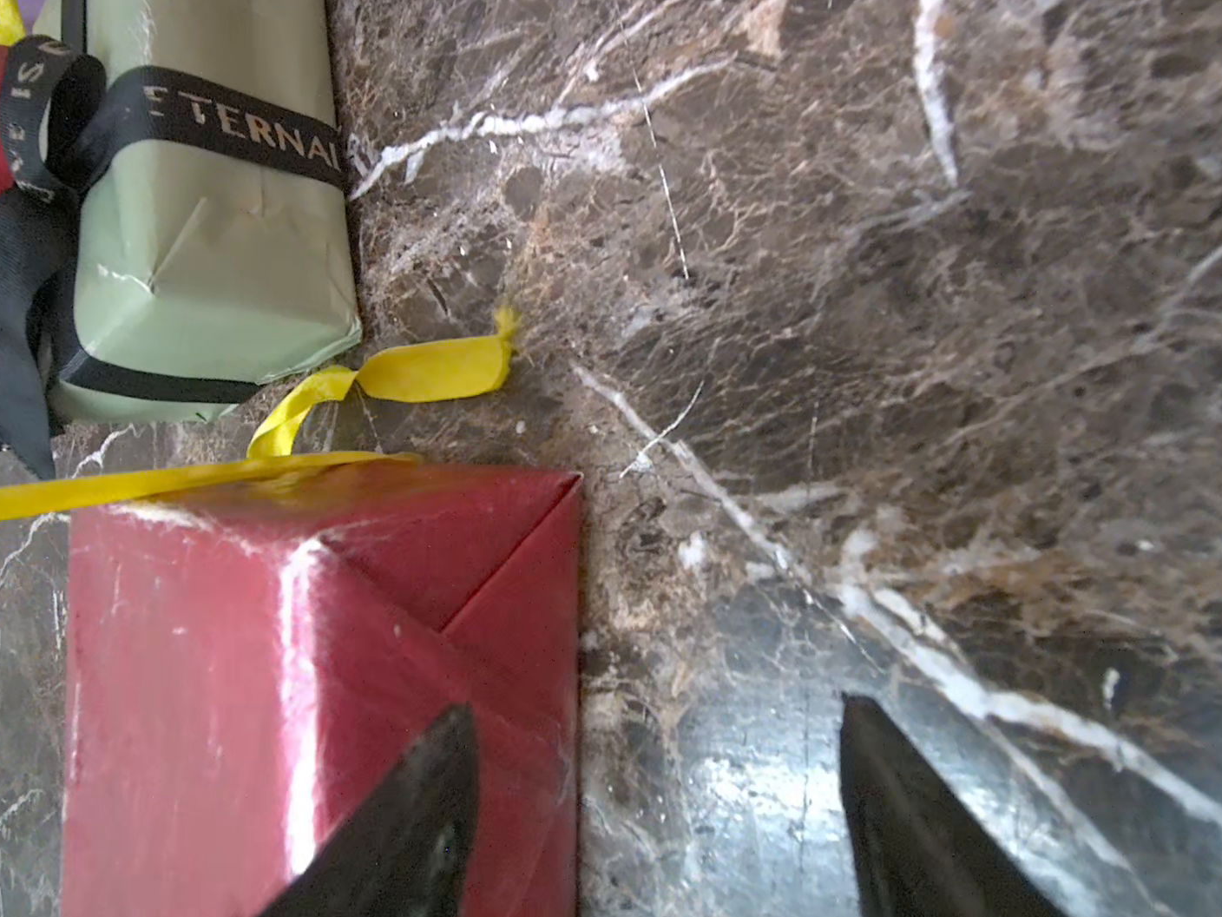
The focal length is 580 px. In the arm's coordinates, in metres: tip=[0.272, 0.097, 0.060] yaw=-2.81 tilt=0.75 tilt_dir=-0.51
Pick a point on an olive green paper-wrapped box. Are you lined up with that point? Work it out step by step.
Olive green paper-wrapped box: at (212, 259)
Spot straight below the gripper: (775, 639)
Error right in the picture ~ -0.163 m
Error up in the picture ~ 0.096 m
Picture right, in the arm's axes = (cos(yaw), sin(yaw)) = (cos(-2.81), sin(-2.81)) = (-0.946, -0.326)
Picture up, in the arm's axes = (-sin(yaw), cos(yaw)) = (0.326, -0.946)
Move = error right * picture right + error up * picture up = -0.163 * (-0.946, -0.326) + 0.096 * (0.326, -0.946) = (0.185, -0.038) m
Goal = tip + move = (0.272, 0.097) + (0.185, -0.038) = (0.457, 0.059) m
Distance to move = sqrt(0.185**2 + (-0.038)**2) = 0.189 m
Lined up (within 0.02 m)? 0.189 >= 0.02, so no
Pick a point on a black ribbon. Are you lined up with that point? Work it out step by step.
Black ribbon: at (160, 103)
Spot straight below the gripper: (775, 639)
Error right in the picture ~ -0.175 m
Error up in the picture ~ 0.142 m
Picture right, in the arm's axes = (cos(yaw), sin(yaw)) = (cos(-2.81), sin(-2.81)) = (-0.946, -0.326)
Picture up, in the arm's axes = (-sin(yaw), cos(yaw)) = (0.326, -0.946)
Move = error right * picture right + error up * picture up = -0.175 * (-0.946, -0.326) + 0.142 * (0.326, -0.946) = (0.212, -0.077) m
Goal = tip + move = (0.272, 0.097) + (0.212, -0.077) = (0.484, 0.020) m
Distance to move = sqrt(0.212**2 + (-0.077)**2) = 0.226 m
Lined up (within 0.02 m)? 0.226 >= 0.02, so no
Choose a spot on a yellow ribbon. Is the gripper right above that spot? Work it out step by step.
Yellow ribbon: at (437, 371)
Spot straight below the gripper: (775, 639)
Error right in the picture ~ -0.121 m
Error up in the picture ~ 0.066 m
Picture right, in the arm's axes = (cos(yaw), sin(yaw)) = (cos(-2.81), sin(-2.81)) = (-0.946, -0.326)
Picture up, in the arm's axes = (-sin(yaw), cos(yaw)) = (0.326, -0.946)
Move = error right * picture right + error up * picture up = -0.121 * (-0.946, -0.326) + 0.066 * (0.326, -0.946) = (0.136, -0.023) m
Goal = tip + move = (0.272, 0.097) + (0.136, -0.023) = (0.408, 0.074) m
Distance to move = sqrt(0.136**2 + (-0.023)**2) = 0.138 m
Lined up (within 0.02 m)? 0.138 >= 0.02, so no
